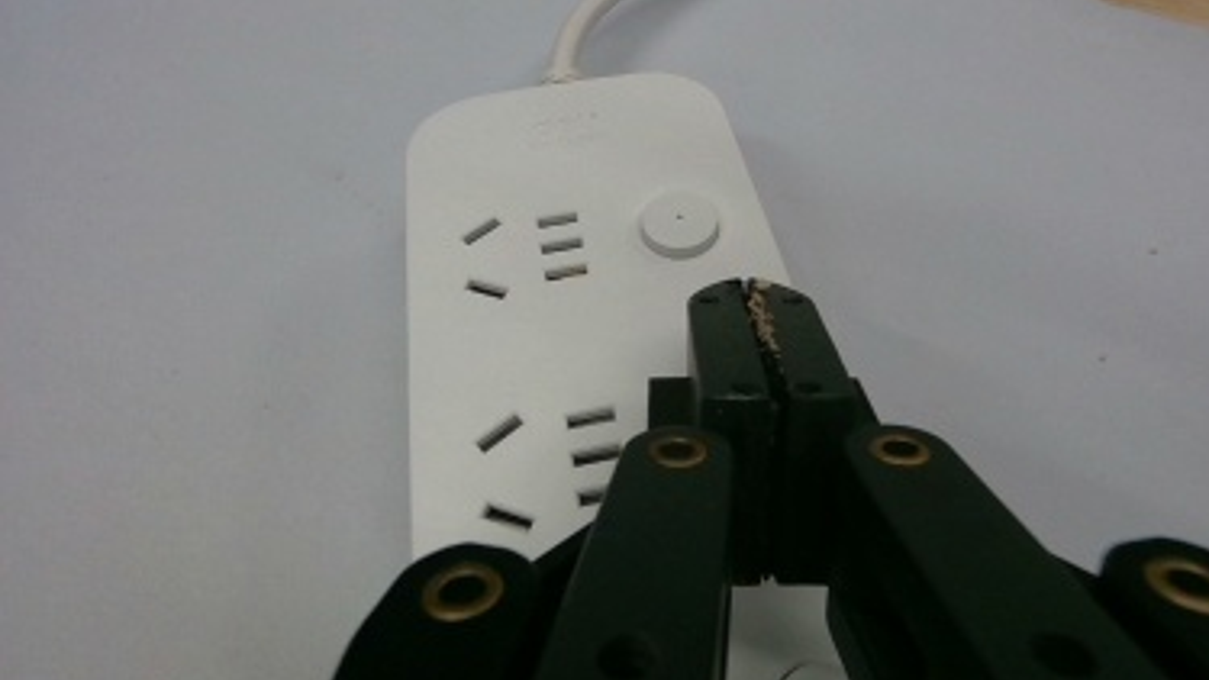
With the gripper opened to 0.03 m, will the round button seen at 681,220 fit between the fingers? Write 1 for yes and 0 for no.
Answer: 1
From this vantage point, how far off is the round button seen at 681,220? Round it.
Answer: The distance between the lens and the round button seen at 681,220 is 13 cm.
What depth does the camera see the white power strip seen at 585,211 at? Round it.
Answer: From the lens, the white power strip seen at 585,211 is about 13 cm away.
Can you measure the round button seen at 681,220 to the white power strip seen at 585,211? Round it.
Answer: The round button seen at 681,220 and the white power strip seen at 585,211 sit about 2 cm from each other.
